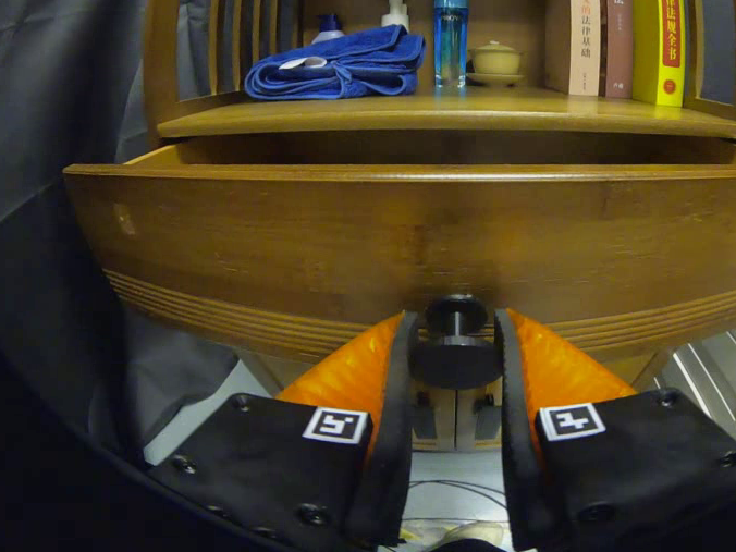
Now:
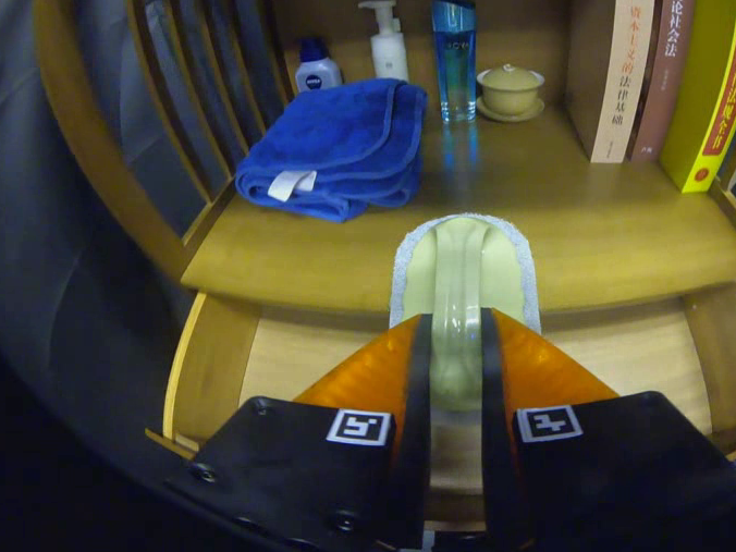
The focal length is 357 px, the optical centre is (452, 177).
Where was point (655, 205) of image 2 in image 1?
[635, 108]
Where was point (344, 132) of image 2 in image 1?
[355, 41]
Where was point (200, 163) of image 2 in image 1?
[221, 58]
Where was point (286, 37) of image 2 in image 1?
[310, 16]
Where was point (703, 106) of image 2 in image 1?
[652, 28]
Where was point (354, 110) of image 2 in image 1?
[367, 33]
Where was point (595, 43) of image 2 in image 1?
[560, 6]
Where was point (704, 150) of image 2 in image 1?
[664, 62]
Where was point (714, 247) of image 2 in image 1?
[698, 120]
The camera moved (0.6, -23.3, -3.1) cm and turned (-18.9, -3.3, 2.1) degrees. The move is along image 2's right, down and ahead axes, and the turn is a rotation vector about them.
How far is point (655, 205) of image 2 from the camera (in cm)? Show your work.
In image 1: (635, 108)
Lens distortion: too large to triangulate
Depth ≈ 31.4 cm
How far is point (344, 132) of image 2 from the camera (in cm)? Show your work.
In image 1: (355, 41)
Lens distortion: too large to triangulate
Depth ≈ 32.4 cm
